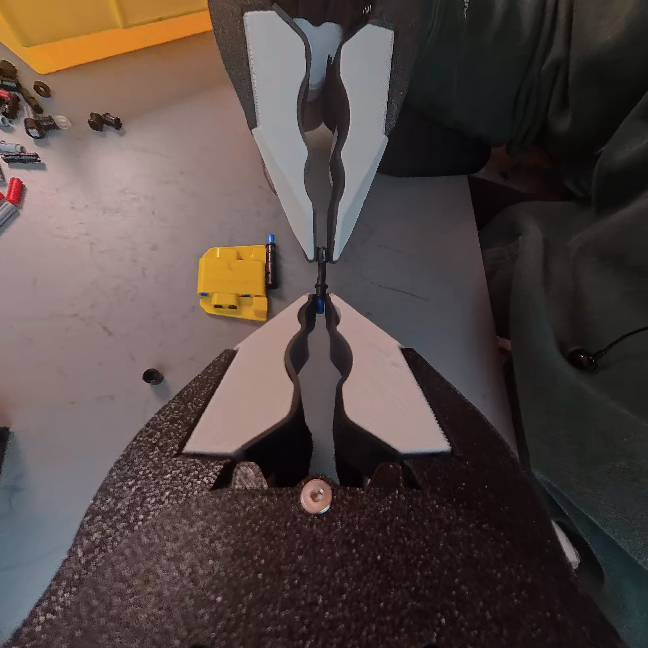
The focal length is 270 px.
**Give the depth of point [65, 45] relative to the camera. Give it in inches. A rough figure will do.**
7 inches

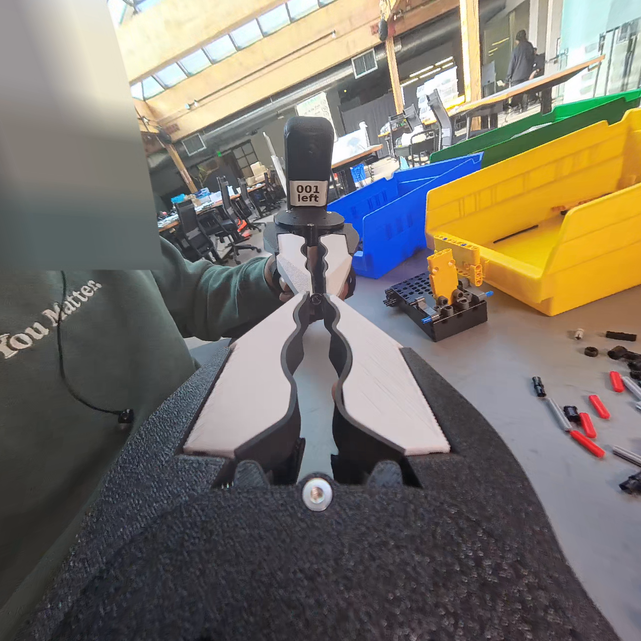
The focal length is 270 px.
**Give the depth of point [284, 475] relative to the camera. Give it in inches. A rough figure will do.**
8 inches

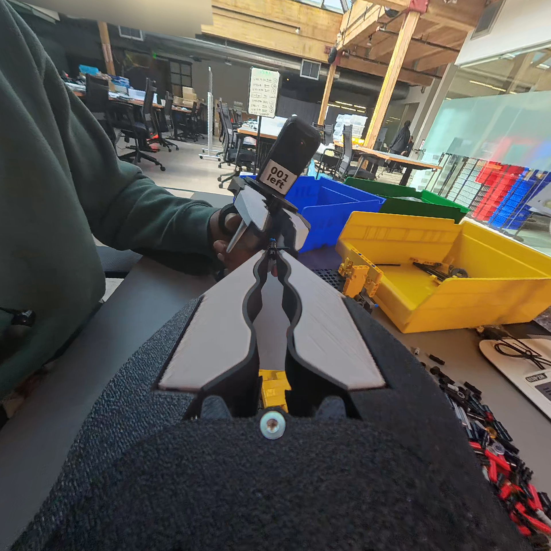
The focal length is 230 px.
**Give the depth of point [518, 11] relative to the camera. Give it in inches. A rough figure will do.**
132 inches

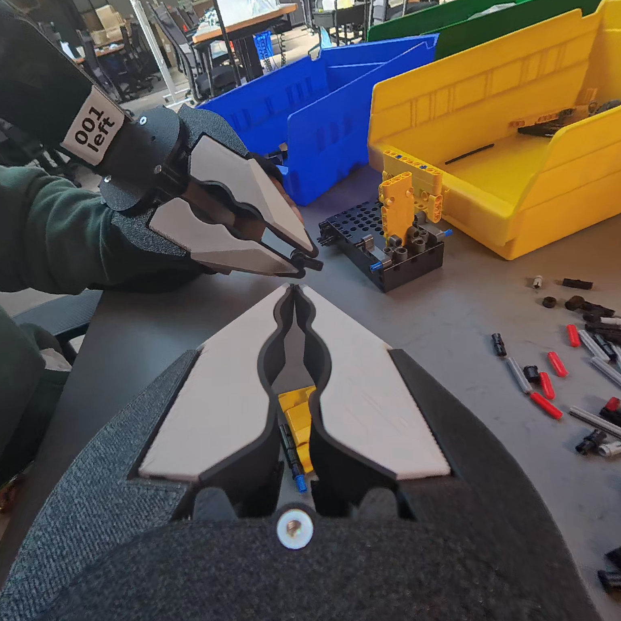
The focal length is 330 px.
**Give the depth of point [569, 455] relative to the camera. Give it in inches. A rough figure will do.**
7 inches

